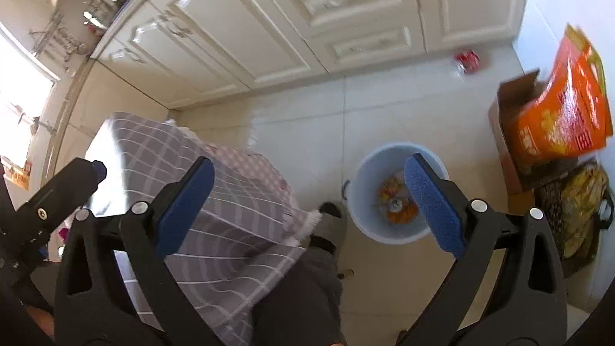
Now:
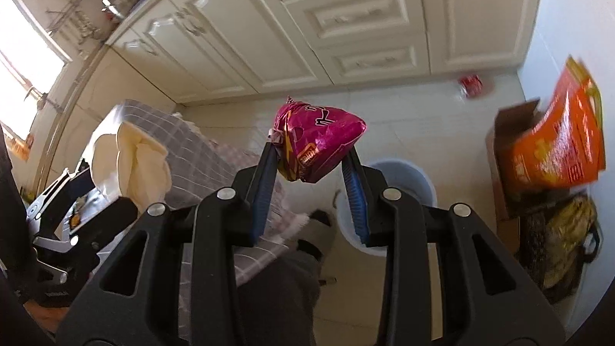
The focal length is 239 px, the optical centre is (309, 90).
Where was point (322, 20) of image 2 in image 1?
[311, 8]
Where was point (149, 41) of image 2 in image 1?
[135, 49]
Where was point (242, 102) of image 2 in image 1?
[236, 100]
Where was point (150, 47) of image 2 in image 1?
[137, 55]
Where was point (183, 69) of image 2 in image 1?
[172, 73]
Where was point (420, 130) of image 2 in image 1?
[421, 110]
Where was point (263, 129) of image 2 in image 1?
[260, 126]
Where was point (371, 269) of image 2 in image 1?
[387, 257]
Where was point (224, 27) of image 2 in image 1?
[210, 25]
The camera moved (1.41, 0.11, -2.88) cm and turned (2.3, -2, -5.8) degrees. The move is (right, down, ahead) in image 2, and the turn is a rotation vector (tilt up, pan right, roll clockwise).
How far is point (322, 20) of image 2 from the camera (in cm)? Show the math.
Match in image 1: (311, 8)
Lens distortion: small
Without the rotation = (311, 8) rotated by (-2.3, 2, 5.8) degrees = (327, 19)
Shift in x = 327 - 322 = 5 px, too small to triangulate
Estimated depth ~ 73.8 cm
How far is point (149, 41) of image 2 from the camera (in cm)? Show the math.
Match in image 1: (135, 49)
Lens distortion: too large to triangulate
Estimated depth ~ 99.4 cm
